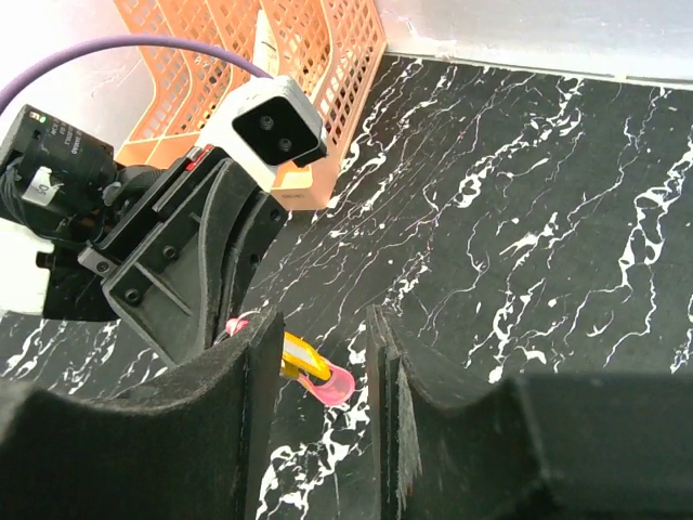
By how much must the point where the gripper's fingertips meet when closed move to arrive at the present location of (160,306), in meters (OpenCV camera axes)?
(-0.087, 0.005, 0.066)

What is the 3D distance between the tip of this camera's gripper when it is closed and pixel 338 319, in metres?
0.277

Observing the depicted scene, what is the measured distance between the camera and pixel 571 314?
338 millimetres

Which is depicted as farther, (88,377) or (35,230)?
(88,377)

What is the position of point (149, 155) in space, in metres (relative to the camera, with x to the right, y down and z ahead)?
(-0.280, -0.154, 0.600)

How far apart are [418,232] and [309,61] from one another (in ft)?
1.135

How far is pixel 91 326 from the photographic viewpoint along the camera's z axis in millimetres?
574

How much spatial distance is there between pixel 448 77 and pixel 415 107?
0.061 meters

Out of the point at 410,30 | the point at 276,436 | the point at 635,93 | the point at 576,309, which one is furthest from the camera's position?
the point at 410,30

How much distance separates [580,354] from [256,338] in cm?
29.7

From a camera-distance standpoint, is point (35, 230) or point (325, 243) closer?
point (35, 230)

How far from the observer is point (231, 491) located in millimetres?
76

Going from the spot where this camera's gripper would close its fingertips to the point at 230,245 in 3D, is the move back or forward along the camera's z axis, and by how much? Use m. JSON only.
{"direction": "forward", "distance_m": 0.085}

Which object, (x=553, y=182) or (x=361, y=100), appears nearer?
(x=553, y=182)

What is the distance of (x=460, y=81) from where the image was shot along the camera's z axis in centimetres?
53.3

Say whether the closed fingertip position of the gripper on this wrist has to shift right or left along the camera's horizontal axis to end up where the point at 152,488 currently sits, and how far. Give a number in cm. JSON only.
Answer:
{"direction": "left", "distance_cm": 1.6}

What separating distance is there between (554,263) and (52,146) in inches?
14.86

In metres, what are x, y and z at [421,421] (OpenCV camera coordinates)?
(0.012, 0.025, 0.067)

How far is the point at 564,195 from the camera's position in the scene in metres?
0.395

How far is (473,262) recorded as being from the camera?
1.301 ft

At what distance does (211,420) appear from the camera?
0.066m

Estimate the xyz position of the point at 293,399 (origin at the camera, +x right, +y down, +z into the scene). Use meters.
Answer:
(-0.050, 0.126, 0.397)

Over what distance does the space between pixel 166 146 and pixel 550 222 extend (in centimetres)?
48.7

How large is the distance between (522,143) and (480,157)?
1.74 inches

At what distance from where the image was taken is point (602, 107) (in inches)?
16.85

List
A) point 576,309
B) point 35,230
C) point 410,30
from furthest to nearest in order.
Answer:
point 410,30 > point 576,309 > point 35,230

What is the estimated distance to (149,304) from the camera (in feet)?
0.722
